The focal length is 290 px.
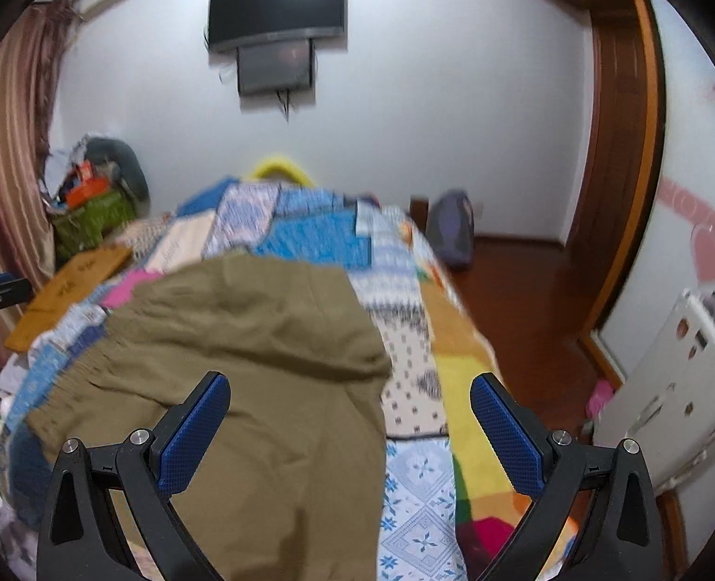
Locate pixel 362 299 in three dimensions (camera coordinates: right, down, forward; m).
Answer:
(0.008, 0.014, 0.444)

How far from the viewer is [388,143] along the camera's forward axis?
4.874 feet

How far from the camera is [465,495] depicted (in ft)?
0.646

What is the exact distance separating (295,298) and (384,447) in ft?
0.794

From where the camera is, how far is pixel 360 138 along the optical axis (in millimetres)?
1456

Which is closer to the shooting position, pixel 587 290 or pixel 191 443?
pixel 191 443

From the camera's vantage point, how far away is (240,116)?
129.8 cm

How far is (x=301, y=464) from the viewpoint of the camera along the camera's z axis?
199 millimetres

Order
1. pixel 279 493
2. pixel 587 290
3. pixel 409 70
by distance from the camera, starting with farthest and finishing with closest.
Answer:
pixel 587 290 → pixel 409 70 → pixel 279 493

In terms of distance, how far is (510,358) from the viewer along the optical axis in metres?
1.054

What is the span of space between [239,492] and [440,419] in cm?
20.2

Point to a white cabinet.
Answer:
(661, 388)

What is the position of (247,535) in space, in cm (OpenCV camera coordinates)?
(-7.4, 16.7, 13.3)

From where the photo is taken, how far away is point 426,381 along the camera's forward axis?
30.8 centimetres

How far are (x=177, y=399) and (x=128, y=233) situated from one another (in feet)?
3.624

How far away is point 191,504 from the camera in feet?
0.453

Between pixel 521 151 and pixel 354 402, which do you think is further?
pixel 521 151

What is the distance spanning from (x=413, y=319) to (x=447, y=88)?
1552 millimetres
